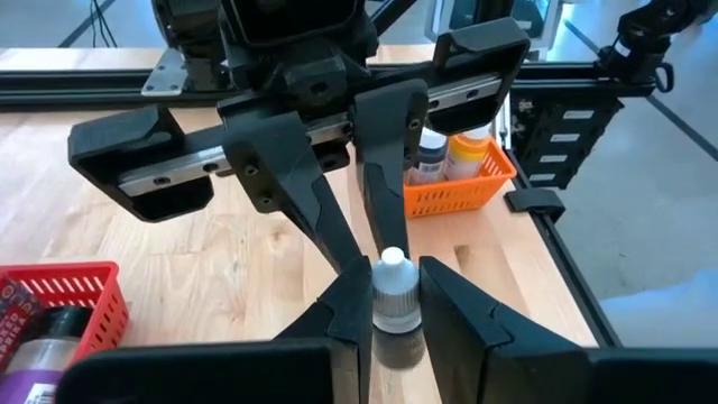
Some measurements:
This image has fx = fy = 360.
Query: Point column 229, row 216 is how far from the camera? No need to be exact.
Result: That's 364 millimeters.
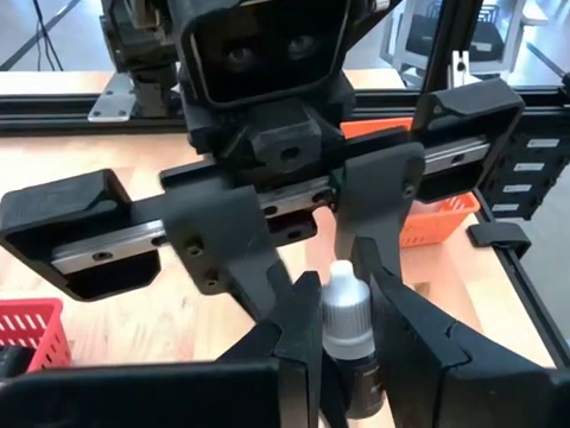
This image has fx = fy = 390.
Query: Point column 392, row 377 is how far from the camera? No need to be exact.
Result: That's 82 millimeters.
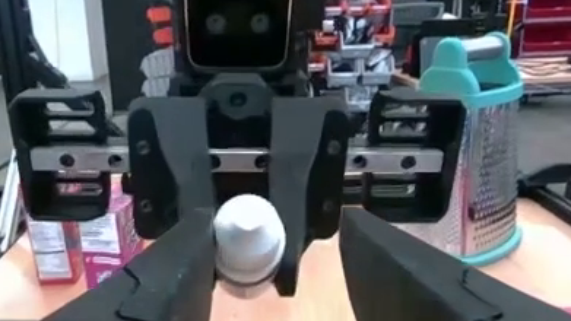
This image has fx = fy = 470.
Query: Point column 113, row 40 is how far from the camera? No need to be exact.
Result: That's 4245 millimeters.
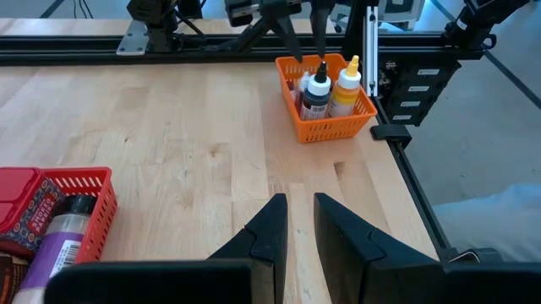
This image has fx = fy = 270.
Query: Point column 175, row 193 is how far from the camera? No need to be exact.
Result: That's 345 millimeters.
